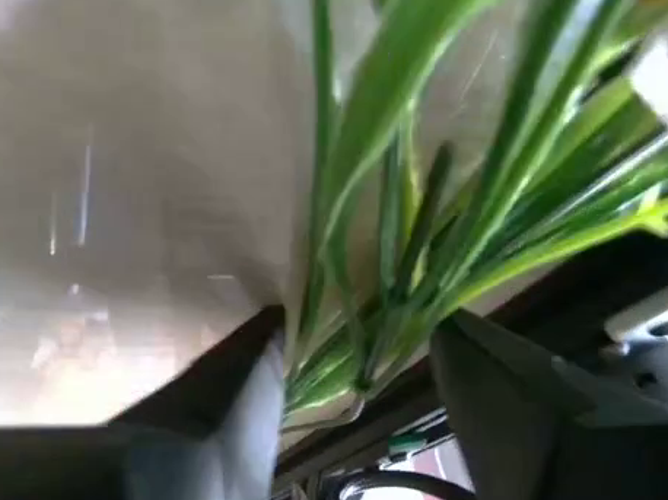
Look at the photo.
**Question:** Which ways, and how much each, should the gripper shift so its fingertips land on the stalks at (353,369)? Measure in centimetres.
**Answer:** 0.2 cm to the left, 1.0 cm down, 0.4 cm back

